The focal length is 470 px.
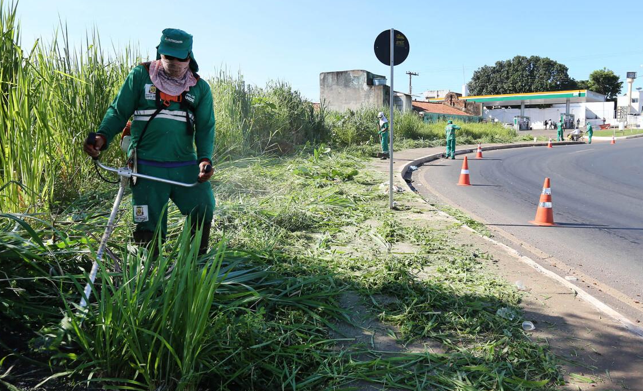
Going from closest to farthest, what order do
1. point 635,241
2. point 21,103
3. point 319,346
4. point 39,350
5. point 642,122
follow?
point 39,350 < point 319,346 < point 21,103 < point 635,241 < point 642,122

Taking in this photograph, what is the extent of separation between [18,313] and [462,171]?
33.2ft

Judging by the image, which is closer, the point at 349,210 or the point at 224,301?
the point at 224,301

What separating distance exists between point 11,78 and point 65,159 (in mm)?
1110

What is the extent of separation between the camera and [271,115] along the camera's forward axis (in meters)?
12.1

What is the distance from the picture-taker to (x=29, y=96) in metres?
3.54

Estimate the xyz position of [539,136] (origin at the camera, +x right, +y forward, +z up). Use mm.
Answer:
(18232, 39465, 4941)

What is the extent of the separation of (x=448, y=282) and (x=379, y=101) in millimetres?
25831

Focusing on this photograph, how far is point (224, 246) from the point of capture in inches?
95.6

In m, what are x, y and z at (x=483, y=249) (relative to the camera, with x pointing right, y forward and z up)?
(1.73, 5.05, -0.58)

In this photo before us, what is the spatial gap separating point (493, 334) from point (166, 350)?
1995 millimetres

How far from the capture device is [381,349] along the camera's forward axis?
9.19ft

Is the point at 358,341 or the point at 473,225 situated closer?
the point at 358,341

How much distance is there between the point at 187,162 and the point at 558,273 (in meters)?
3.68

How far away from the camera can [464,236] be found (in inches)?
220

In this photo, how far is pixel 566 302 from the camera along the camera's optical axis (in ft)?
12.1

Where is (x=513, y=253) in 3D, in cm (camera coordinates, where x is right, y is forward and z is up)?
(202, 498, -61)

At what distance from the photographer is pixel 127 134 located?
327cm

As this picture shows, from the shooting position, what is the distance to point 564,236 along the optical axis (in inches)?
246

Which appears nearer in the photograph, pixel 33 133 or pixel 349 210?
pixel 33 133

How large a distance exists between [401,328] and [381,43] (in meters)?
5.09

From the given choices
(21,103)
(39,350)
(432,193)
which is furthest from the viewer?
(432,193)

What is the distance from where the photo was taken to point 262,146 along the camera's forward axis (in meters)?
11.5
